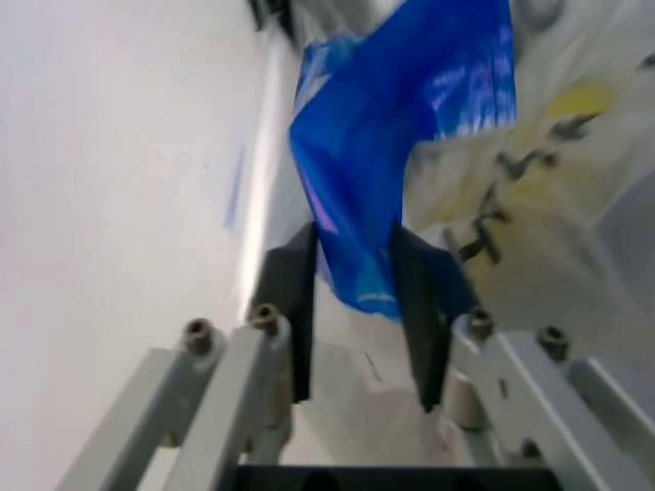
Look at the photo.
How far back from the lens is the spot at [634, 260]? No need to be exact. Reply in plain English.
I'd estimate 0.25 metres.
From where the camera stands, is the bag at pixel [358, 153] or the spot at [33, 45] closer? Reply in plain English.
The bag at pixel [358, 153], I think.
The bag at pixel [358, 153] and the spot at [634, 260]: distance? No need to be exact. Reply in plain English.
Approximately 0.24 metres.
How far from the spot at [552, 146] is the spot at [82, 377]? No need to be exact. Reply in plain English.
Roughly 0.40 metres.
Is the separation between the spot at [190, 195] and the camera under 0.2 metres? Yes or no?
no
The spot at [82, 377] or the spot at [552, 146], farther from camera? Reply in plain English.
It would be the spot at [82, 377].
